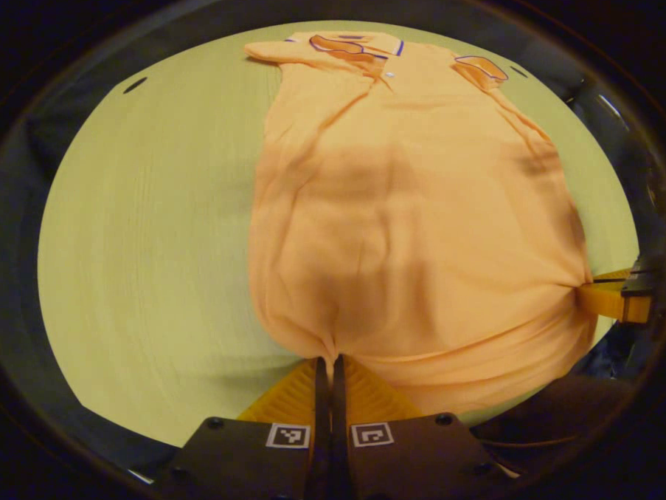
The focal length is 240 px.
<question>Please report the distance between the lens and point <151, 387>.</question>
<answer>0.117 metres from the camera.</answer>
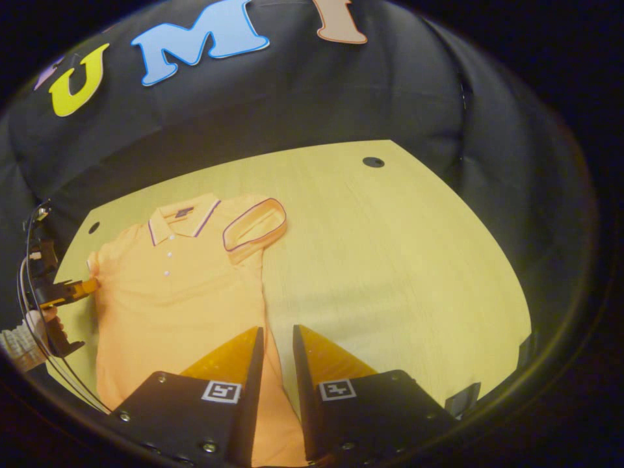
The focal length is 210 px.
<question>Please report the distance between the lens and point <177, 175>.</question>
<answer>0.520 metres from the camera.</answer>
